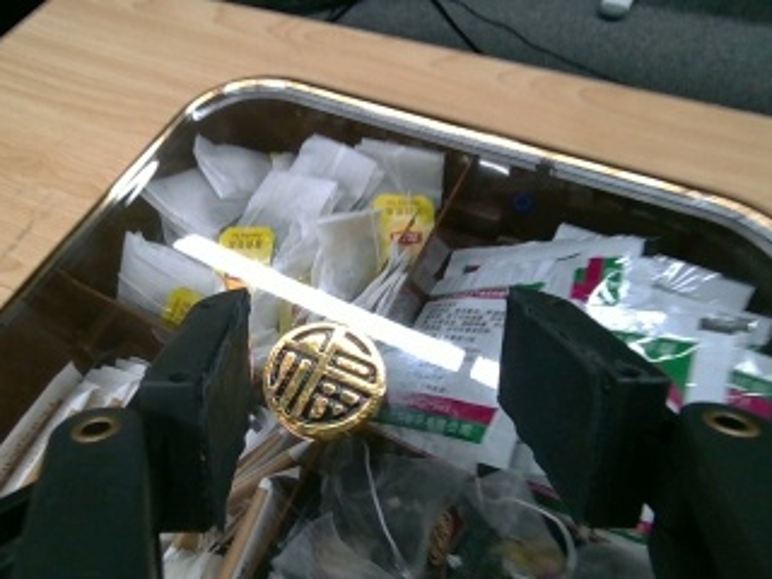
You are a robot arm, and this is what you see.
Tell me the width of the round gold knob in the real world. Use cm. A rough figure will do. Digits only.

3

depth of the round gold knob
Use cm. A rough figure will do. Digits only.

14

